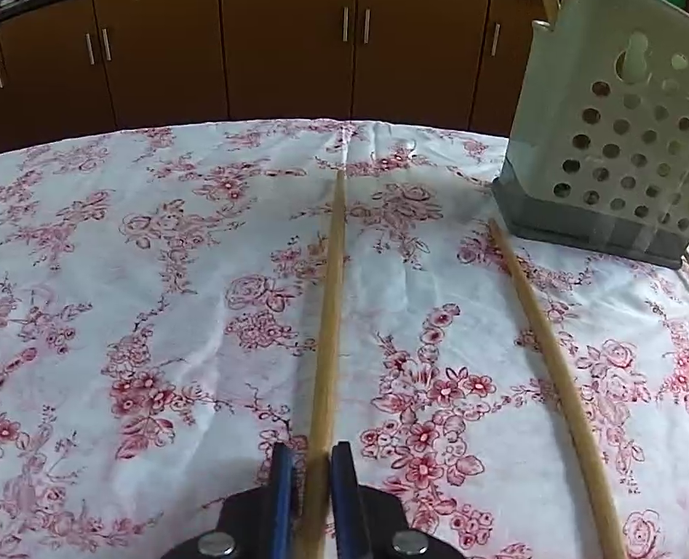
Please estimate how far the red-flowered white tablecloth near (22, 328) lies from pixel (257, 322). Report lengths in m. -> 0.104 metres
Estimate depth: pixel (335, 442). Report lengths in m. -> 0.131 metres
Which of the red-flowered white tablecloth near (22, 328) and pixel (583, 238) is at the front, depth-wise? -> the red-flowered white tablecloth near (22, 328)
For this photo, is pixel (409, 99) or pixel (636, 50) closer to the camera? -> pixel (636, 50)
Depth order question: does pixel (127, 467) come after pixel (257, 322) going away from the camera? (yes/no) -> no
